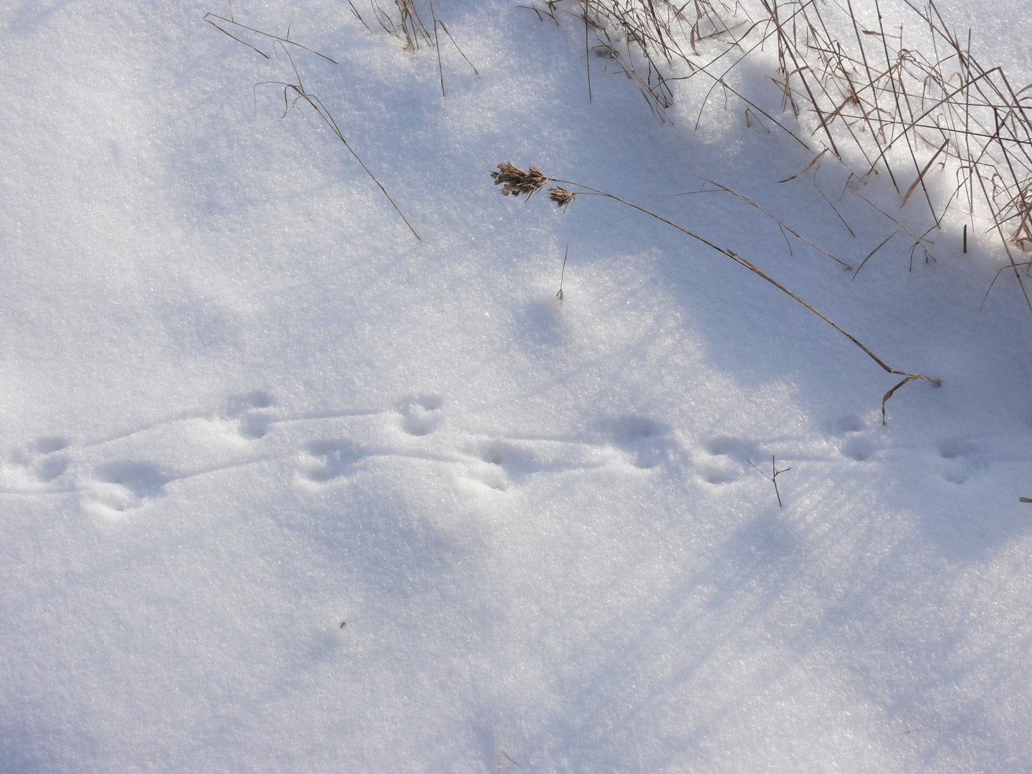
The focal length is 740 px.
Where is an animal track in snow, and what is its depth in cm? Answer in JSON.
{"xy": [127, 484], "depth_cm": 38.4}
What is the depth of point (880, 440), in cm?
37.8
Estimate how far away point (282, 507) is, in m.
0.371
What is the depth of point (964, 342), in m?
0.393
